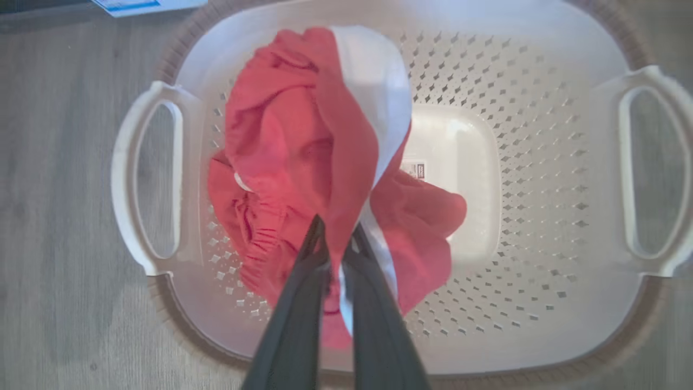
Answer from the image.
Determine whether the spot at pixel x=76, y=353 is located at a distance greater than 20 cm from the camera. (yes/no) yes
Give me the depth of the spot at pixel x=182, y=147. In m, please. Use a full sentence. The spot at pixel x=182, y=147 is at a depth of 0.170 m.
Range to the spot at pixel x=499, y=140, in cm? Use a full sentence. The spot at pixel x=499, y=140 is at a depth of 25.9 cm.
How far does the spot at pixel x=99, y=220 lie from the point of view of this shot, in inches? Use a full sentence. The depth of the spot at pixel x=99, y=220 is 12.5 in.
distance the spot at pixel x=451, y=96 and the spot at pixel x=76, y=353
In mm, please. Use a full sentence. The direct distance between the spot at pixel x=451, y=96 and the spot at pixel x=76, y=353 works out to 530 mm.
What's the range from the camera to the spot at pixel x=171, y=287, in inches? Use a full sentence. The camera sees the spot at pixel x=171, y=287 at a depth of 6.0 in.
